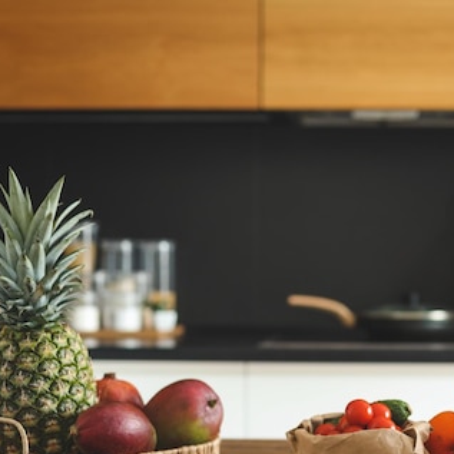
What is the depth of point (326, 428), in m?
1.428
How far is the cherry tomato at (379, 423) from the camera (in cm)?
137.6
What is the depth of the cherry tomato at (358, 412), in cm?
139.0
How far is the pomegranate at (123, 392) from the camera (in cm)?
151.7
